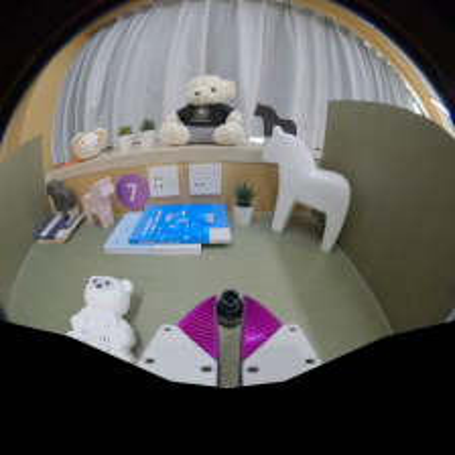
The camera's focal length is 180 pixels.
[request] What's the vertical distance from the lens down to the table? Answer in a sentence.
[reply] The lens's height over the table is 261 millimetres.
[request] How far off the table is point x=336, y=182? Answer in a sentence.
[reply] Measured up from the table, point x=336, y=182 is at 176 millimetres.
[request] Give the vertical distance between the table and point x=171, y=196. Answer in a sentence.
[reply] Measured up from the table, point x=171, y=196 is at 62 millimetres.
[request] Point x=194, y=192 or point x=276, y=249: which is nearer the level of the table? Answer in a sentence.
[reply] The one that's lower is point x=276, y=249.
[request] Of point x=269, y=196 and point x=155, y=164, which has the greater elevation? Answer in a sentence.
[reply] Of point x=269, y=196 and point x=155, y=164, point x=155, y=164 is higher.
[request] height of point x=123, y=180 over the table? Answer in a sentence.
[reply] Measured up from the table, point x=123, y=180 is at 121 millimetres.
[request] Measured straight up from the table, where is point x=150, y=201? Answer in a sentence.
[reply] Measured up from the table, point x=150, y=201 is at 47 millimetres.
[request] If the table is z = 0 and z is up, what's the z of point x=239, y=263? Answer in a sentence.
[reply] Point x=239, y=263 is 0 millimetres above the table.
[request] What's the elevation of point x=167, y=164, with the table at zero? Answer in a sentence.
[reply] Measured up from the table, point x=167, y=164 is at 156 millimetres.
